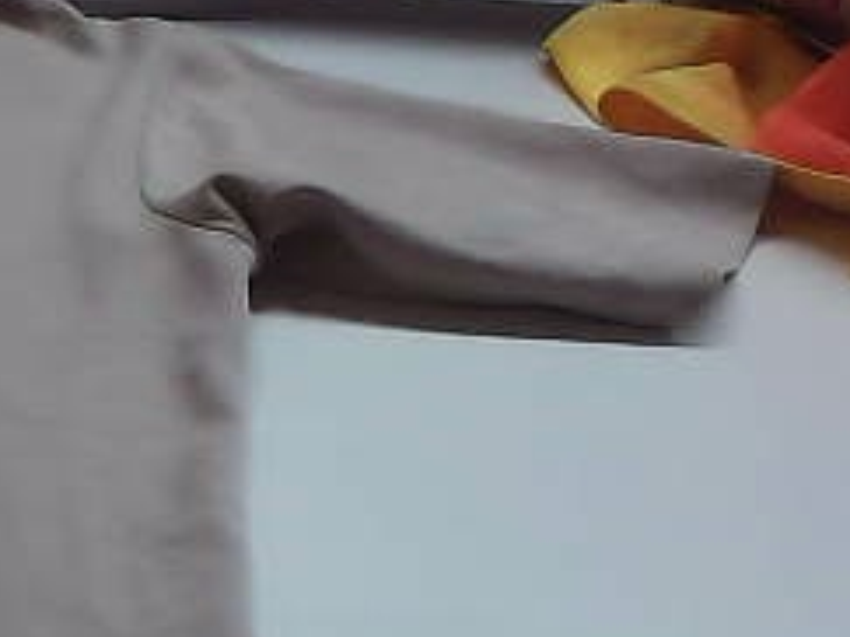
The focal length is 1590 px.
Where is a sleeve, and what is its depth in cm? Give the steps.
Location: (606, 208)
Edges: (144, 137), (731, 269)
Span in the image = √((731 - 144)² + (269 - 137)²) = 602 px
Physical span ≈ 21.0 cm
Depth = focal length · physical span / span in the image = 1590 · 21.0 / 602 = 55.5 cm
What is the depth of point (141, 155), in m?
0.56
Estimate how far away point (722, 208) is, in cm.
57.5
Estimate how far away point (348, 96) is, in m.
0.63
